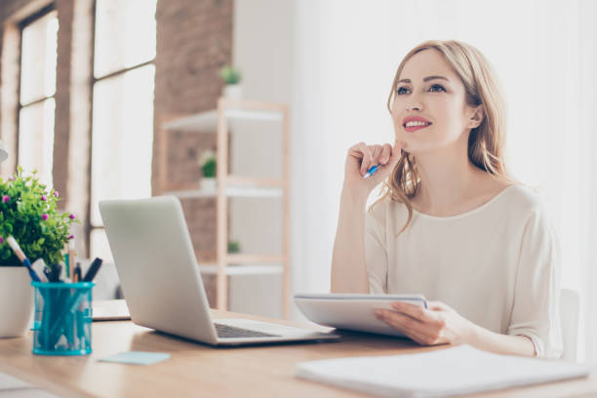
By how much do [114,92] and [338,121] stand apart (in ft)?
11.9

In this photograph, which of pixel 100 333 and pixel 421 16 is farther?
pixel 421 16

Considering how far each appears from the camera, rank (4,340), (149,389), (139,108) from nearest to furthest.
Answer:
(149,389)
(4,340)
(139,108)

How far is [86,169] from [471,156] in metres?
5.54

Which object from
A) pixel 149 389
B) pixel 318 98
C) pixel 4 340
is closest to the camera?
pixel 149 389

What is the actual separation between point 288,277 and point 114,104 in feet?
11.3

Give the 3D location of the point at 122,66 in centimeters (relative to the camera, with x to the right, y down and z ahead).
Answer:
(-161, -121, 637)

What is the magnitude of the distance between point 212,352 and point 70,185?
6051 mm

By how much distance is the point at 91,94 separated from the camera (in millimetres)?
6746

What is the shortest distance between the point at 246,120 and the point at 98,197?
3.11 m

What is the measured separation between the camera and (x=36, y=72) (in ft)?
25.2

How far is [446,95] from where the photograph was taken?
1.66 meters

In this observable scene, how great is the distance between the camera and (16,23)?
312 inches

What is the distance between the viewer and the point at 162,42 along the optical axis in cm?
543

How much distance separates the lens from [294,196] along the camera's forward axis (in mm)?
3820

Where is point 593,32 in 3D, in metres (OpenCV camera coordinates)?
(0.97, -0.55, 2.29)

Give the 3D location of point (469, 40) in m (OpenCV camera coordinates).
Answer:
(0.67, -0.62, 2.75)

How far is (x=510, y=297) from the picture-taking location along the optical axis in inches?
60.3

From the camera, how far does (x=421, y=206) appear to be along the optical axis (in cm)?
179

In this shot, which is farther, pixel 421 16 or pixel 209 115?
pixel 209 115

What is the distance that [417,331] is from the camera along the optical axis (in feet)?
3.49

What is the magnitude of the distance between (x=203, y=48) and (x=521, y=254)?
12.3 ft
